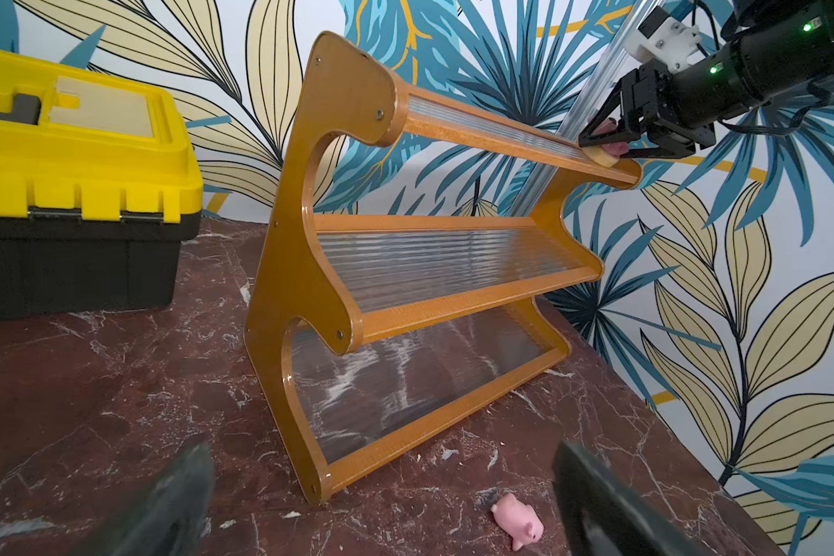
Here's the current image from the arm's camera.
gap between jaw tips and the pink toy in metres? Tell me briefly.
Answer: Looks like 0.345 meters.
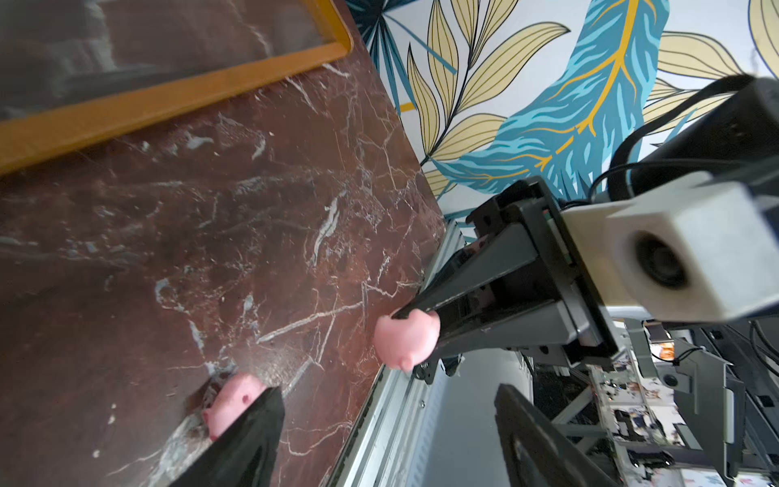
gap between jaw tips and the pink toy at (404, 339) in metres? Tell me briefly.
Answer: Looks like 0.032 meters.
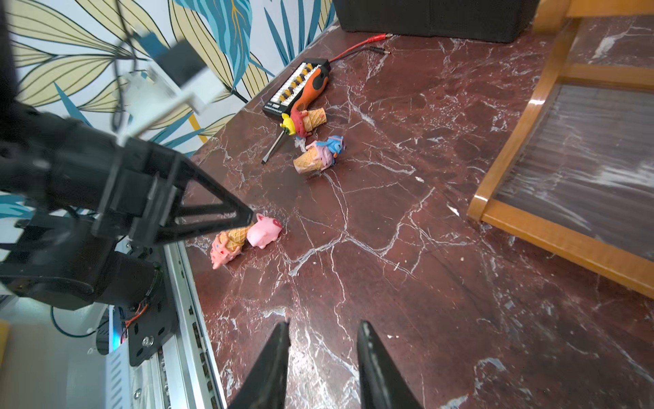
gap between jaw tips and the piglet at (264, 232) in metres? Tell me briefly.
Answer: Looks like 0.212 meters.
